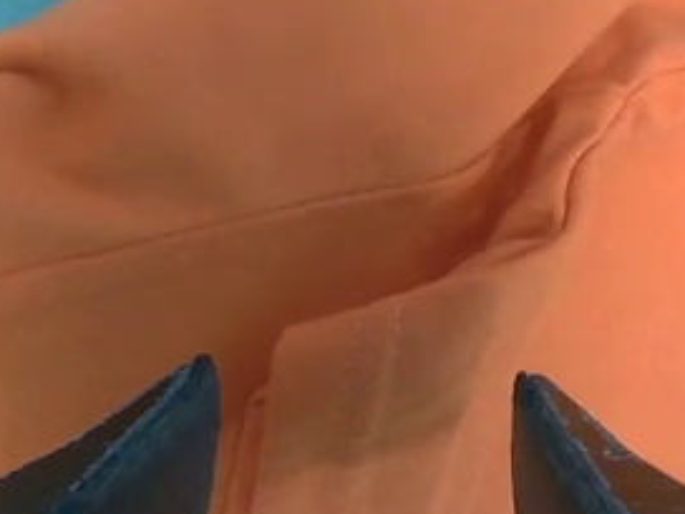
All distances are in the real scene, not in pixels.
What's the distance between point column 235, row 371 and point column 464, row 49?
6.9 cm
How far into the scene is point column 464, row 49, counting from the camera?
17.3 cm
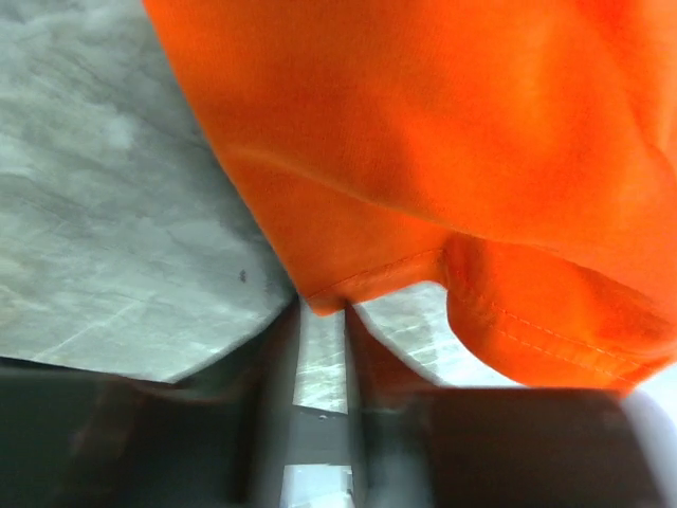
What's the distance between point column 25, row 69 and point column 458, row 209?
7.8 cm
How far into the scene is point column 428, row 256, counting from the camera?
13.3 cm
